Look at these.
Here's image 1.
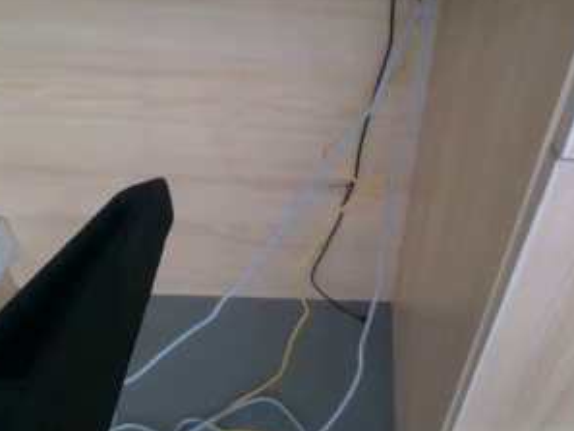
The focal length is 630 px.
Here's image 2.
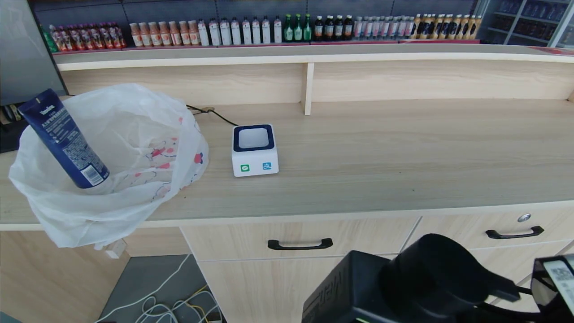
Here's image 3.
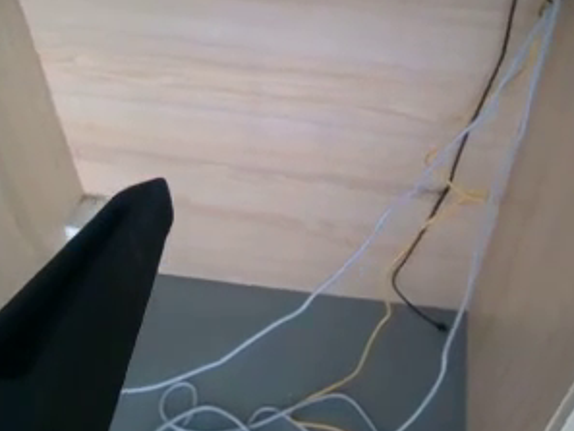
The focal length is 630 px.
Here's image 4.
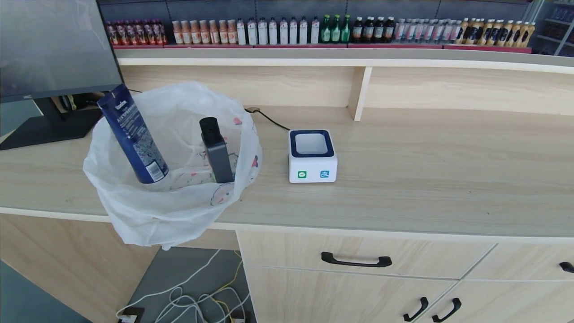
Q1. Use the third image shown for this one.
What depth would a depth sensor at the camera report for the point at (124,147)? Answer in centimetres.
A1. Roughly 114.0cm.

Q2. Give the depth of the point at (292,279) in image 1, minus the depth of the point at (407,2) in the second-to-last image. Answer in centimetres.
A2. 41.1cm.

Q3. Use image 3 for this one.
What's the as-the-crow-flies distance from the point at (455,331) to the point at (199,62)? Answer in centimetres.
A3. Roughly 67.5cm.

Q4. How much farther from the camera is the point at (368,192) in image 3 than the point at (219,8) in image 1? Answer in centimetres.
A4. 22.4cm.

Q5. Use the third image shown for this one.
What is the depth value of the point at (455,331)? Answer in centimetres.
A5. Roughly 121.4cm.

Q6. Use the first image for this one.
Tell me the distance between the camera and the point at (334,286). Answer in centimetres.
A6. Roughly 125.1cm.

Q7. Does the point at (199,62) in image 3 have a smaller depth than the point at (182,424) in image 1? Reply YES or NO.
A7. YES.

